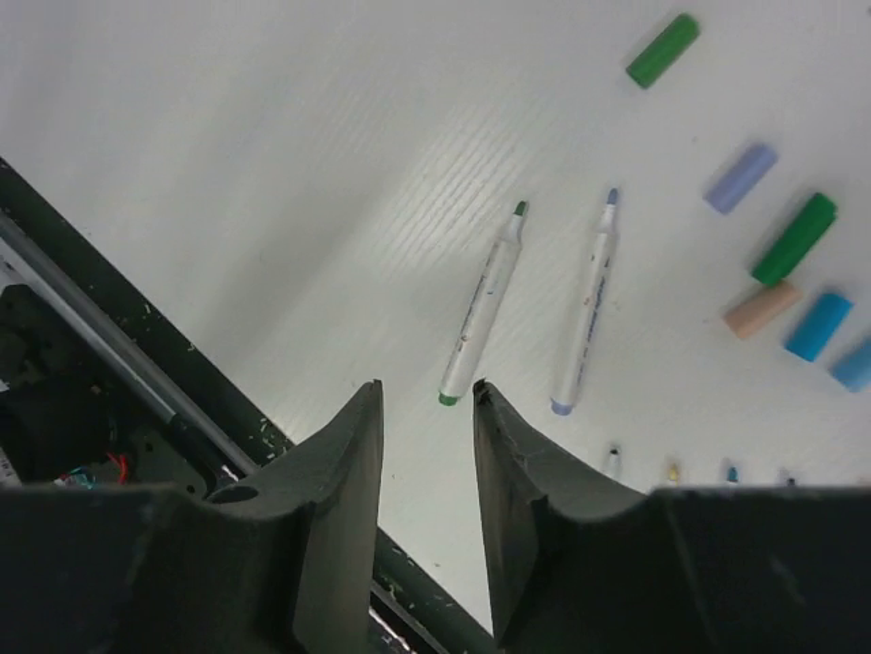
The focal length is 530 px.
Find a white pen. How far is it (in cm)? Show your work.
Position in the image: (573, 354)
Edge pixels: (558, 414), (615, 190)
Apparent size = √((615 − 558)² + (414 − 190)²) = 231 px
Real size ≈ 11.4 cm
Depth = focal length × real size / apparent size = 530 × 11.4 / 231 = 26.2 cm
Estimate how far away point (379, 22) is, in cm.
26.6
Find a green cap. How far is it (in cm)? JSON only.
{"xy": [663, 51], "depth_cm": 22.9}
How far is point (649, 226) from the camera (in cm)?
24.9
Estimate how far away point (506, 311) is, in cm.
27.5
